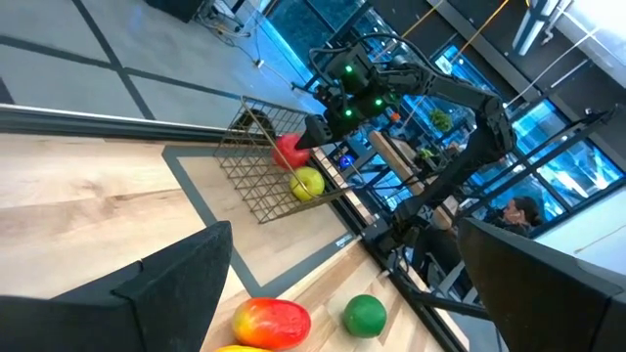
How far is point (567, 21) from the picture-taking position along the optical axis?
11.463 ft

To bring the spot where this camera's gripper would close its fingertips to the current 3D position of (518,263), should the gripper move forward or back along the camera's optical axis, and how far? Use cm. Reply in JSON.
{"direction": "back", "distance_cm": 3.2}

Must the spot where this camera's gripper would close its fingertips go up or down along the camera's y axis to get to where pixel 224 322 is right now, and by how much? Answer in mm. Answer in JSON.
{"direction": "down", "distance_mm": 154}

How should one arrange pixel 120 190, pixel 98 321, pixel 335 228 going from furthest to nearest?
pixel 335 228
pixel 120 190
pixel 98 321

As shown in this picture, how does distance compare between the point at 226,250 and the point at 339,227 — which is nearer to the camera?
the point at 226,250

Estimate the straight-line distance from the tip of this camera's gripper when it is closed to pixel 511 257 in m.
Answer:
0.049

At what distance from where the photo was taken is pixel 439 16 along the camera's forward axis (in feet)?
13.022

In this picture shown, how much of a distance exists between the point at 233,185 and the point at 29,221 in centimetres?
30.5

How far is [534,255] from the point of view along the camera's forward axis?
0.247 feet

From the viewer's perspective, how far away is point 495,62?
3.889 meters

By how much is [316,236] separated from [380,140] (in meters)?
1.594

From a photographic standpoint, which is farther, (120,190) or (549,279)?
(120,190)

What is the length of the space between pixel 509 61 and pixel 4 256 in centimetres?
468.8

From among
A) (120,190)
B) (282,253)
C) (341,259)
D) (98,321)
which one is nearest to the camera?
(98,321)

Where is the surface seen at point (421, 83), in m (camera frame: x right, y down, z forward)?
(0.184, -0.168, 0.555)

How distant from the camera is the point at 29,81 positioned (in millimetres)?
1416

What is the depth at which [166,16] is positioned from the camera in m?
3.006

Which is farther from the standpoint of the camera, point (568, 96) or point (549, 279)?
point (568, 96)

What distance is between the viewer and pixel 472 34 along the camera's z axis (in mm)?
3875

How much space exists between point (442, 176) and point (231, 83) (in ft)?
9.083

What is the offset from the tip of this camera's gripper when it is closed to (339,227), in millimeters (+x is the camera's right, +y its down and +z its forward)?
(49, 99, 674)

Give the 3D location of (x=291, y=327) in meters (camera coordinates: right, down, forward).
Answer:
(-0.028, 0.175, 0.373)

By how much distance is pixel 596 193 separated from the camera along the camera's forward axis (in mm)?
3777

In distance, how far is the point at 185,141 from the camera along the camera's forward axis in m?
0.556

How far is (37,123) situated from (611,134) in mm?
4981

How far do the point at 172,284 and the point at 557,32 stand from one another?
486.2 centimetres

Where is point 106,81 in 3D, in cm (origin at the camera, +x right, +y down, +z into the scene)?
(-119.4, -55.6, 178.5)
